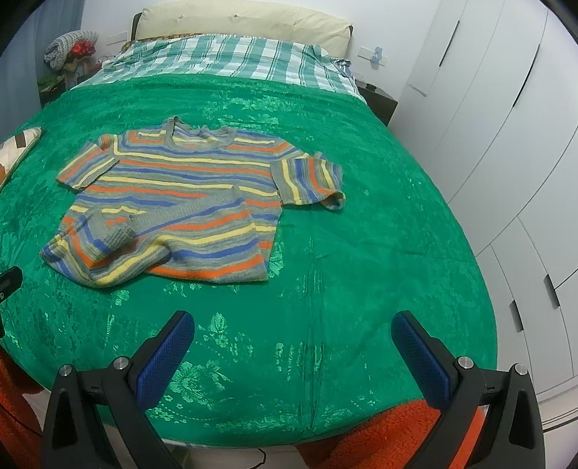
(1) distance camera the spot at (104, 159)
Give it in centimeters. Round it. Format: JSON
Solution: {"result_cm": 35}
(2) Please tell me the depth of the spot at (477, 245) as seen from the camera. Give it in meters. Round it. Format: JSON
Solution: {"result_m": 0.93}
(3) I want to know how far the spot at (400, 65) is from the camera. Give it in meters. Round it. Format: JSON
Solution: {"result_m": 1.46}
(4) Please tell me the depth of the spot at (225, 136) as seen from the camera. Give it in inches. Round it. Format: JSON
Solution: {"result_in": 18}
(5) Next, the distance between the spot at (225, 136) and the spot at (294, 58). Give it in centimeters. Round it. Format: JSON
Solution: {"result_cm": 118}
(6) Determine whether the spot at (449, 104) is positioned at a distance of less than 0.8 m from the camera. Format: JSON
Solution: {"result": false}
